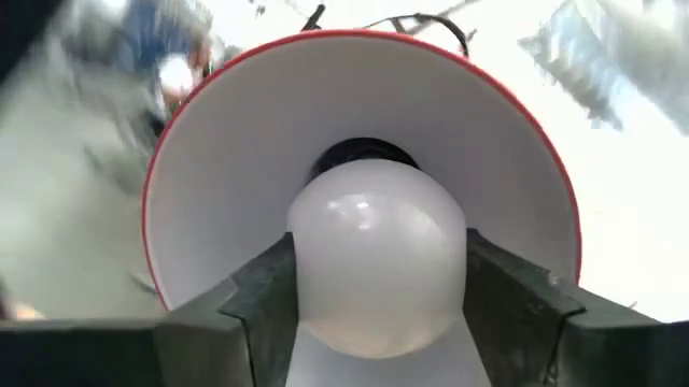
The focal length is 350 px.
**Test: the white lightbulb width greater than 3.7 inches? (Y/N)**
N.

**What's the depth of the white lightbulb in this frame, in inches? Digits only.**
3.5

